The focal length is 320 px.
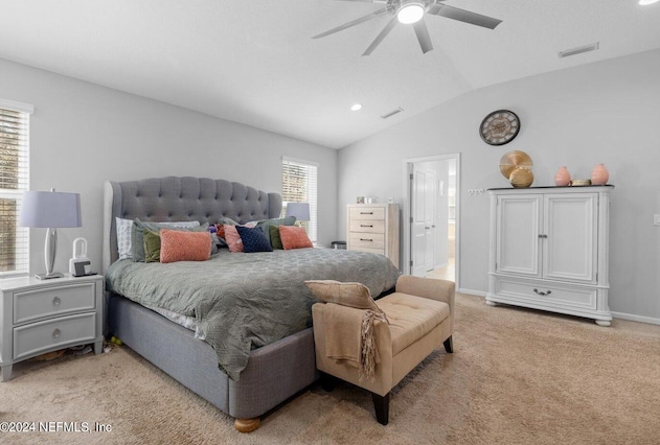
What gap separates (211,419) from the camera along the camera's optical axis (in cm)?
178

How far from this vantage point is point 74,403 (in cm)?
193

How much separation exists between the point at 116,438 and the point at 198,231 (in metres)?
1.80

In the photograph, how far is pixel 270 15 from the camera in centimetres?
257

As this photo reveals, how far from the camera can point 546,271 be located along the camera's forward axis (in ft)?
11.8

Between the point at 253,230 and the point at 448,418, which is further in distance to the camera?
the point at 253,230

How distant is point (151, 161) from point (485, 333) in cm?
386

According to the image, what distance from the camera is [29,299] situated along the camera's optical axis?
7.46ft

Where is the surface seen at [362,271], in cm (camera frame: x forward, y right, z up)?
(269, 27, -41)

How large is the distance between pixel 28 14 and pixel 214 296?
2.40m

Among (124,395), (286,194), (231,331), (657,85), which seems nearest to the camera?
(231,331)

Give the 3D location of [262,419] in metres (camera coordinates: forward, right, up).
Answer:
(1.79, -0.38, -1.09)

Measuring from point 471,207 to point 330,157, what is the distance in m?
2.61

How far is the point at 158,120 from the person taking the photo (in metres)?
3.51

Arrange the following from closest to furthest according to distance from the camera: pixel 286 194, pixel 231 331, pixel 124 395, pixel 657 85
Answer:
pixel 231 331 → pixel 124 395 → pixel 657 85 → pixel 286 194

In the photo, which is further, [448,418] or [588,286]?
[588,286]

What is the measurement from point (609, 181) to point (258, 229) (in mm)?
3949

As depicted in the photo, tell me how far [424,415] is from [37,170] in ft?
11.4

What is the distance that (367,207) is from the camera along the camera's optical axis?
5203mm

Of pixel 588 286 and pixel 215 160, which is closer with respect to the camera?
pixel 588 286

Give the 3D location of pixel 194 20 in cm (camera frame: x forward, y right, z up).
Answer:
(250, -106, 157)

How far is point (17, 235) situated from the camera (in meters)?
2.69

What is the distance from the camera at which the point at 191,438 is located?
1.63 meters
